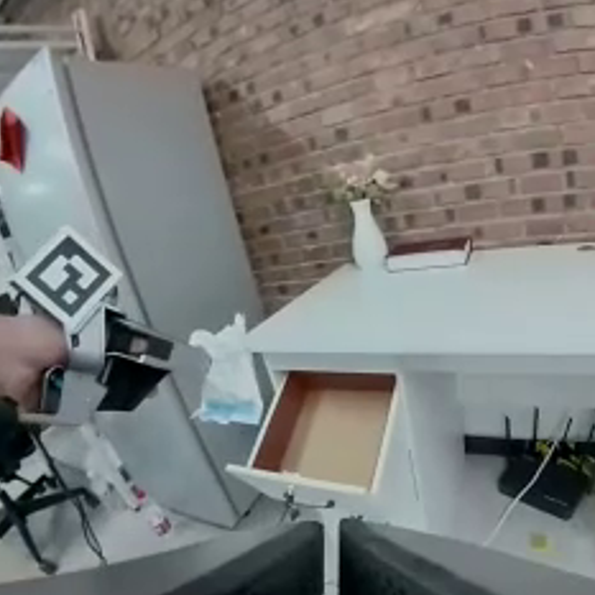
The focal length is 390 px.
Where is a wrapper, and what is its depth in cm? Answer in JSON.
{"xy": [225, 369], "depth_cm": 40.3}
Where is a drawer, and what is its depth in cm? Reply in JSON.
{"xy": [330, 427], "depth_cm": 92.0}
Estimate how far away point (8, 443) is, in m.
1.231
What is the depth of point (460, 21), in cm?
87.7
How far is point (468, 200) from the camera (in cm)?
107.7
